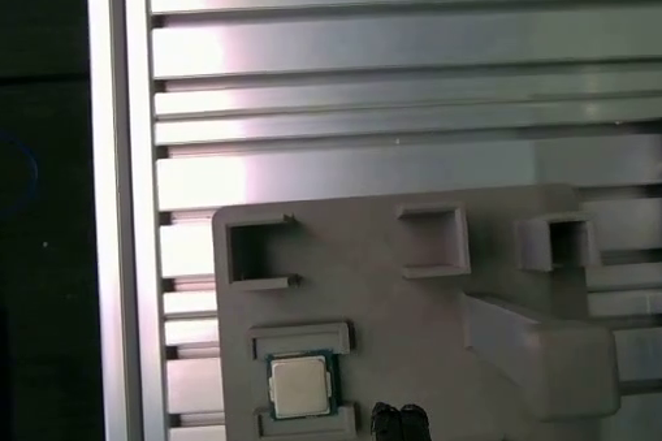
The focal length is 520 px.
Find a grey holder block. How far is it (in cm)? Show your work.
Pixel: (559, 363)
Endpoints: (526, 402), (549, 318)
Size in pixels = √((549 - 526)² + (402 - 318)²) = 87 px
Real size ≈ 2.9 cm
Depth = focal length · real size / size in pixels = 520 · 2.9 / 87 = 17.3 cm
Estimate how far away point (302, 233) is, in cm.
30.1
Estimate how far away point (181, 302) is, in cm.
30.4
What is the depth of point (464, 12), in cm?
31.9
